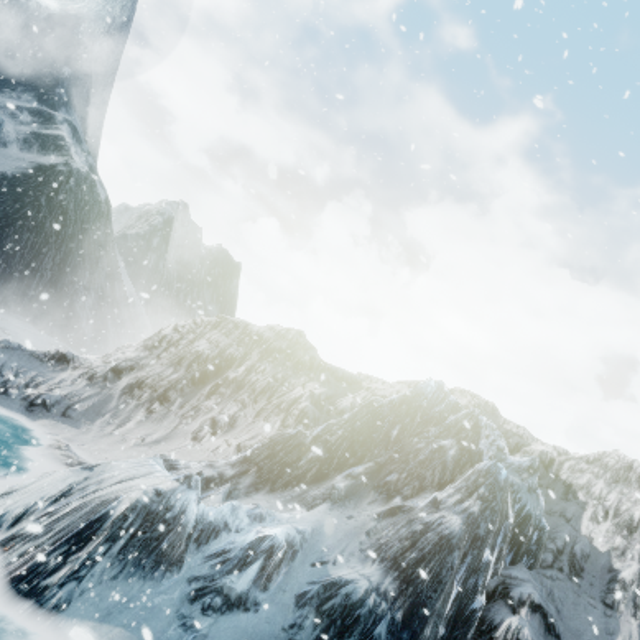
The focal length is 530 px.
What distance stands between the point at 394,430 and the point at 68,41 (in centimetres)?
5511

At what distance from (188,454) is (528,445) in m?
9.78

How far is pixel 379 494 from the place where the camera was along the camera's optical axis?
10.8 meters

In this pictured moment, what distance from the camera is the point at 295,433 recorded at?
38.9 feet

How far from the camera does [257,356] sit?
671 inches

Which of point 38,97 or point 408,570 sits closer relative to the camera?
point 408,570

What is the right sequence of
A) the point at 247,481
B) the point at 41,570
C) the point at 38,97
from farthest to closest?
1. the point at 38,97
2. the point at 247,481
3. the point at 41,570

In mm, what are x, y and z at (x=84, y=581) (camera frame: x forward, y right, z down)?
(6333, -2535, 2915)

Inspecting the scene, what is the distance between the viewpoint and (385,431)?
12396 mm

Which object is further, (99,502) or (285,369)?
(285,369)

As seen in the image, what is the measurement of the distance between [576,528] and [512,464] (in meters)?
1.99

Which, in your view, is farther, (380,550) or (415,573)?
(380,550)

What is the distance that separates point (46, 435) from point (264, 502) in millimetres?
5864

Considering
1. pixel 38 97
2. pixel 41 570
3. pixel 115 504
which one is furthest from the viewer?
pixel 38 97

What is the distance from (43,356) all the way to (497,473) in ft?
41.0

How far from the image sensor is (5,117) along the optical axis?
41383 mm

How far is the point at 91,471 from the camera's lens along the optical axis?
323 inches

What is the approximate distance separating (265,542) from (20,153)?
39686mm

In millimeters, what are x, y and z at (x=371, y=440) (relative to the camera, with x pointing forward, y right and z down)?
(12085, 1255, 2786)

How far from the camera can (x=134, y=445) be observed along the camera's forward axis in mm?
13828

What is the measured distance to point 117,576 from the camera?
657cm

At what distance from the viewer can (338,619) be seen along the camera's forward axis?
760 centimetres

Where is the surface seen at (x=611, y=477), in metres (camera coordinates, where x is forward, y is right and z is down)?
(12.52, 7.48, 4.08)
